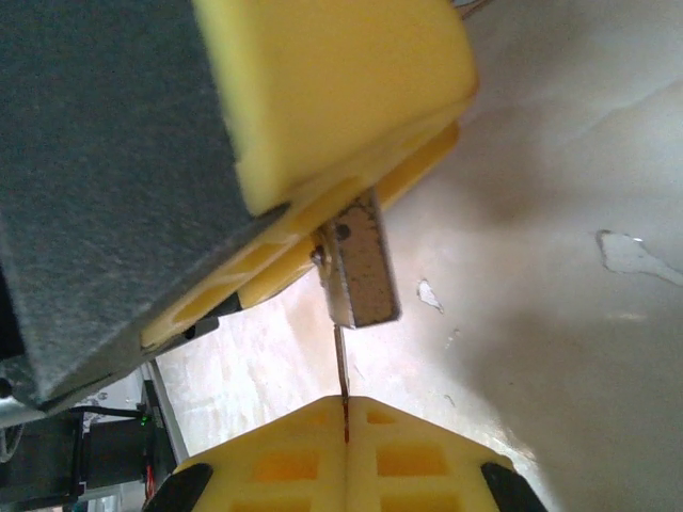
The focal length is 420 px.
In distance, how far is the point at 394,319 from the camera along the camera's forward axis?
67 mm

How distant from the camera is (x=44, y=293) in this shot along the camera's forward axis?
0.047m

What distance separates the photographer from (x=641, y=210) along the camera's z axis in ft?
0.241

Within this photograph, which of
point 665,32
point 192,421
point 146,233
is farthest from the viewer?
point 192,421

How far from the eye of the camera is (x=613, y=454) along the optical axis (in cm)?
7.5

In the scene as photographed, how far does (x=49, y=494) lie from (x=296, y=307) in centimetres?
34.4

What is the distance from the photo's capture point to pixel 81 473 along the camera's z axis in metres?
0.390

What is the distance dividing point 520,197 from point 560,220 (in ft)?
0.037

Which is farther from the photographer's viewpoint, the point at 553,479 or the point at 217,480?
the point at 553,479

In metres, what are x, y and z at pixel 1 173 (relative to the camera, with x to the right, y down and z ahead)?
(-0.039, -0.010, 0.047)

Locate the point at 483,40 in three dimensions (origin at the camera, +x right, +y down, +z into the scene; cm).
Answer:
(3.7, -5.7, 10.7)

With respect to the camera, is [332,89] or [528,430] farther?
[528,430]

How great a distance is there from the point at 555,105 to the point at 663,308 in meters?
0.046

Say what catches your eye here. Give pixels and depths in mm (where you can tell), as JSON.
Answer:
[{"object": "padlock", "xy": [361, 269], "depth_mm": 66}, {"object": "key", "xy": [342, 373]}]

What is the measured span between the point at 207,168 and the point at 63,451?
1.495 feet

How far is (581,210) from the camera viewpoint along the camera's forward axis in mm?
83

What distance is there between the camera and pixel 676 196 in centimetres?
6.9

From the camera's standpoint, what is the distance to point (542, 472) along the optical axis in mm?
86
